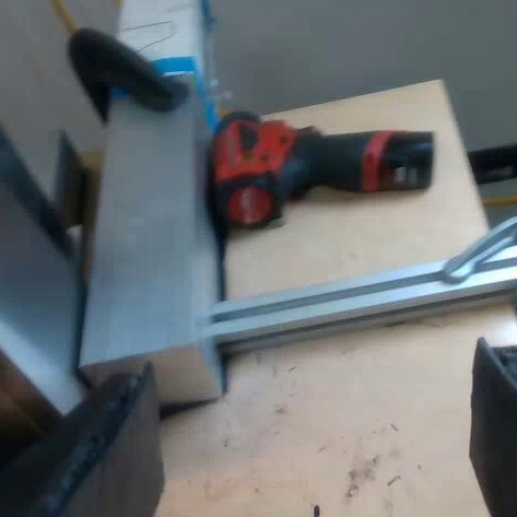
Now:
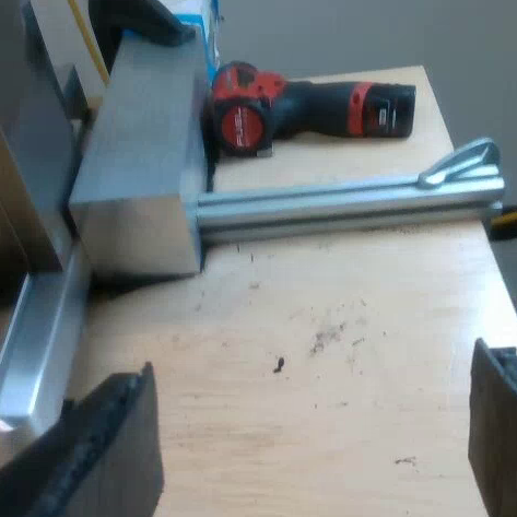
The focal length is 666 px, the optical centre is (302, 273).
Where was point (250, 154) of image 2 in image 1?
[261, 226]
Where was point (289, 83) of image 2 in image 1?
[294, 133]
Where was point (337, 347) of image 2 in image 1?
[372, 488]
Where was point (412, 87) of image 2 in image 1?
[431, 135]
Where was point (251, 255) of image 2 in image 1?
[273, 367]
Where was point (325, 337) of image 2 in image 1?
[359, 476]
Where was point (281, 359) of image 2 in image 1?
[316, 507]
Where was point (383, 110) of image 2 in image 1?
[400, 168]
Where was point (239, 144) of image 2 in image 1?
[248, 221]
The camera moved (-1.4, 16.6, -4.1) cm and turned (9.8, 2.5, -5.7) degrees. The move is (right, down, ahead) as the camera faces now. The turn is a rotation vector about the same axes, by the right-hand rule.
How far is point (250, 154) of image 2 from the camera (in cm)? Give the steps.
Match in image 1: (261, 226)
Lens distortion: small
With the camera's turn undone = (261, 226) rotated by (-9.8, -2.5, 5.7) degrees = (231, 335)
Parallax in y = 335 - 154 = 181 px
Pixels from centre = 335 - 273 = 62 px
Depth = (focal length × move down - pixels from centre × move ahead) / parallax = (666 × 16.6 - 62 × (-4.1)) / 181 = (11055.6 - (-254.2)) / 181 = 11309.8 / 181 = 62.5 cm
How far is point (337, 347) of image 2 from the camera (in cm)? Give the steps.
Match in image 1: (372, 488)
Lens distortion: small
With the camera's turn undone = (372, 488) rotated by (-9.8, -2.5, 5.7) degrees = (318, 627)
Parallax in y = 627 - 347 = 280 px
Pixels from centre = 627 - 273 = 354 px
Depth = (focal length × move down - pixels from centre × move ahead) / parallax = (666 × 16.6 - 354 × (-4.1)) / 280 = (11055.6 - (-1451.4)) / 280 = 12507 / 280 = 44.7 cm
